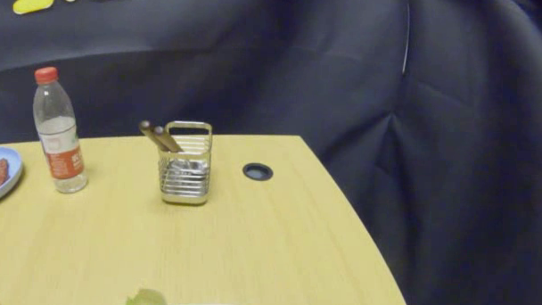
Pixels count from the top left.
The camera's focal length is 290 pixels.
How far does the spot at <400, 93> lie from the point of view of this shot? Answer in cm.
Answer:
around 82.9 centimeters
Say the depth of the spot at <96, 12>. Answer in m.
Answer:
around 0.531 meters
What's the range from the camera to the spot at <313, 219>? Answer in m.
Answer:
around 0.447 meters
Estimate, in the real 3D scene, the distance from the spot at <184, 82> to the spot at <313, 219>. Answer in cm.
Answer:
around 50.0 centimeters
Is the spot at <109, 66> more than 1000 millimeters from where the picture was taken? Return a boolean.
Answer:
false
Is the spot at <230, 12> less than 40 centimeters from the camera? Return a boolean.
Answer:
false
